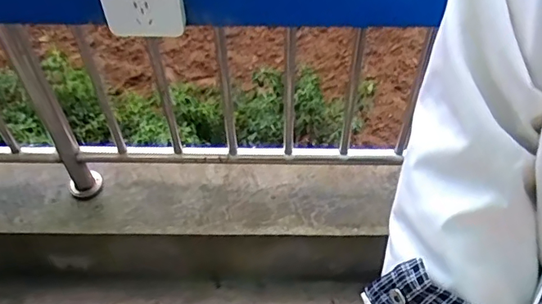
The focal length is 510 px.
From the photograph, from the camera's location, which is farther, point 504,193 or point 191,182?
point 191,182

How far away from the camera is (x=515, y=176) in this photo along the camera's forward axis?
26.6cm

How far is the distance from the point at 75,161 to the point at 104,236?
19.5 cm

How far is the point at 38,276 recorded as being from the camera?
123.5 cm

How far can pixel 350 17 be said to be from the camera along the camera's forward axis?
624mm

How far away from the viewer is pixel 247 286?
4.108ft

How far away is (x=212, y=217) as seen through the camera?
119.1cm

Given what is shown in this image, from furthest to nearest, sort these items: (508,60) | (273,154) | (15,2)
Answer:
(273,154) > (15,2) > (508,60)

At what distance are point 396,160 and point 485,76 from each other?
889 millimetres

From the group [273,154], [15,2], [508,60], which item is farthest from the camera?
[273,154]

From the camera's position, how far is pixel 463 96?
27.5 centimetres

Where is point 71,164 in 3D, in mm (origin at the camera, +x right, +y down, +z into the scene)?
(-443, 33, 1139)

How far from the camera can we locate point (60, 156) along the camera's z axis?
1.118m

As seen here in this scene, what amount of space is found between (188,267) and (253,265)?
16.5 centimetres

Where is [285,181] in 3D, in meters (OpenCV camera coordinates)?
(0.037, 0.079, 1.266)

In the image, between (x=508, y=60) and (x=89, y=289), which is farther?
(x=89, y=289)

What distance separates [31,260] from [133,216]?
270 millimetres

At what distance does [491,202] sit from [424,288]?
61mm

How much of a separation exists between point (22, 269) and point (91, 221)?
10.19 inches

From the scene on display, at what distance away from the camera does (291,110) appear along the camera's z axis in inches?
43.24

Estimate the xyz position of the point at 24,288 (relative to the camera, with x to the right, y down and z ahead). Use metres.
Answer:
(-0.600, 0.337, 1.212)

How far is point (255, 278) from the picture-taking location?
1263mm
